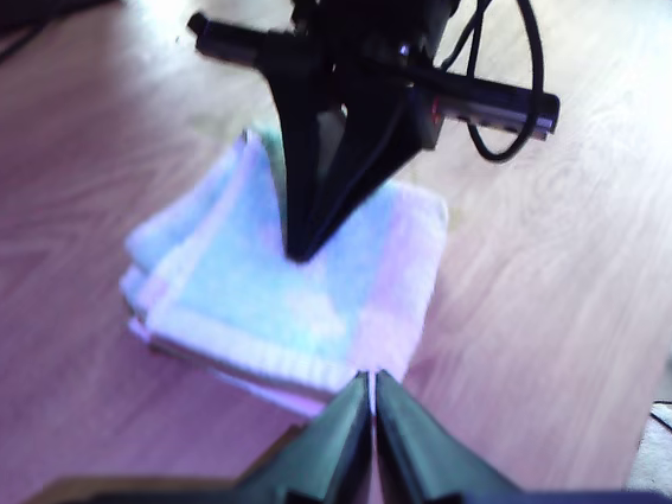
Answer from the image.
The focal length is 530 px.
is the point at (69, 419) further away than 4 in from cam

Yes.

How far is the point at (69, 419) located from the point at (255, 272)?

9.2 cm.

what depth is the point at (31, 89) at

33.6 cm.

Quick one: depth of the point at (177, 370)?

22.9 cm.

